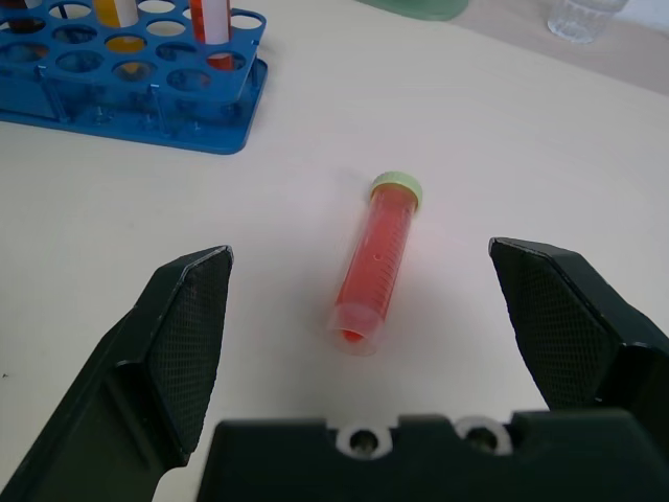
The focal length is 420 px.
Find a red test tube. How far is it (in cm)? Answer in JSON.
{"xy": [363, 300], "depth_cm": 20.6}
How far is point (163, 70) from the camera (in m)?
0.269
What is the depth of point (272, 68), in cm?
36.5
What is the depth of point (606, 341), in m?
0.062
